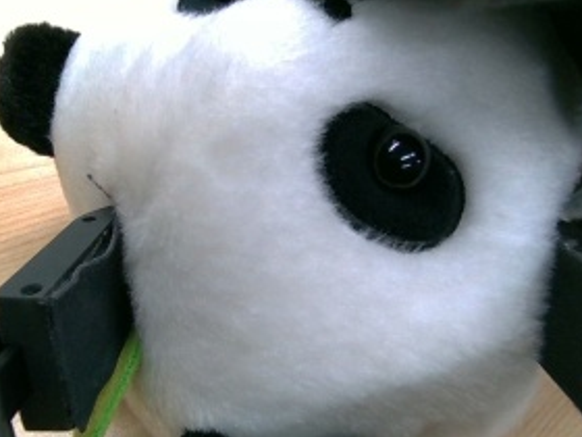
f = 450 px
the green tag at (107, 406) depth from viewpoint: 8.4 cm
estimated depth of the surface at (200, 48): 8.2 cm
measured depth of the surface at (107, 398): 8.4 cm
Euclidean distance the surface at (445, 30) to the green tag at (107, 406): 9.3 cm
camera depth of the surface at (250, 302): 7.1 cm
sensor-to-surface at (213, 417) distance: 7.5 cm
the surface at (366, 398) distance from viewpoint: 7.2 cm
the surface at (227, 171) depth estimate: 8.0 cm
